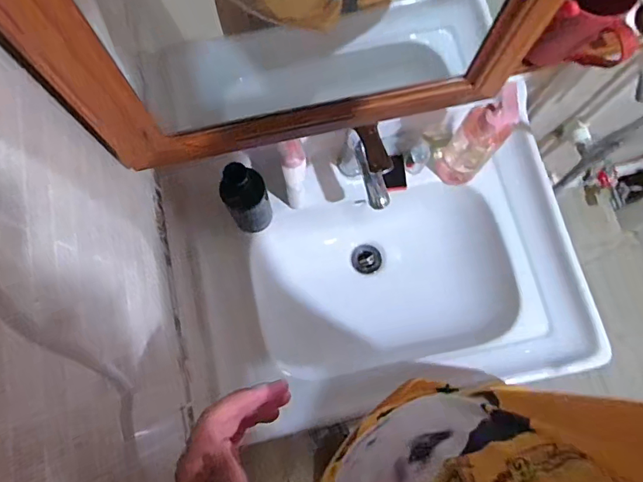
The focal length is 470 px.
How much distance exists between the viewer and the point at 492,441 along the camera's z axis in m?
0.338

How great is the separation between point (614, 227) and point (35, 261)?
5.988 ft

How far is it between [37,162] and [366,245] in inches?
26.38

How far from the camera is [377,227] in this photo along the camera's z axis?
927 millimetres

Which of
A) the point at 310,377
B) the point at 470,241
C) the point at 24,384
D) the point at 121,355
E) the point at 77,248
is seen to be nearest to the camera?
the point at 24,384

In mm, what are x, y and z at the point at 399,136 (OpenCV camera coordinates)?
(142, -194, 871)

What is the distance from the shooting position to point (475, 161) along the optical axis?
2.406ft

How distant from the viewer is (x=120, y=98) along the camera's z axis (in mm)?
382

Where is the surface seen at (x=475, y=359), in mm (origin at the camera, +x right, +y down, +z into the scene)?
(274, 212, 848)

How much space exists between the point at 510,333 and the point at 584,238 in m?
1.121

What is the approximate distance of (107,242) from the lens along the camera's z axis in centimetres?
44.4

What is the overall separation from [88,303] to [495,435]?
0.332 meters

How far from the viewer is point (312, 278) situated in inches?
36.87

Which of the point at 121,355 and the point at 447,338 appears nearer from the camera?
the point at 121,355

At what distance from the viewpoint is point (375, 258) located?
3.067 ft

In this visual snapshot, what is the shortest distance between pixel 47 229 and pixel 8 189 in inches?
1.80

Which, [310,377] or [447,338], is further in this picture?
[447,338]

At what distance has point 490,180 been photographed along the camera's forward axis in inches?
32.90

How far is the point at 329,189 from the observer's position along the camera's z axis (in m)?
0.850

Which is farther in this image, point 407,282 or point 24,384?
point 407,282

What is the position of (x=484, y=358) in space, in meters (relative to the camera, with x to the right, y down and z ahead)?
(0.286, 0.207, 0.840)

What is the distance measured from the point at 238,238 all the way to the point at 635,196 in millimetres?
1388

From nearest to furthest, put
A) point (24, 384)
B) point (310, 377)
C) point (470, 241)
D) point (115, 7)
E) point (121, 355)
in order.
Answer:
point (24, 384), point (121, 355), point (115, 7), point (310, 377), point (470, 241)
